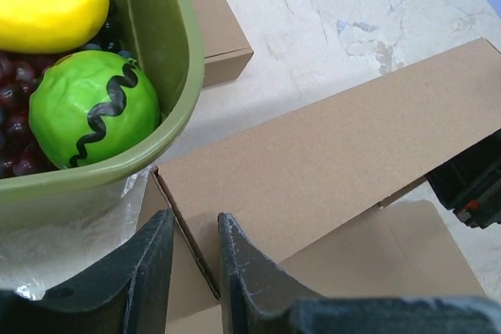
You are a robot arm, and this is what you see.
**After mirroring the image left-to-right, on which side of the gripper, left or right, would the green ball sit?**
right

**Is the green ball most distant from the right or left edge of the photo?**
right

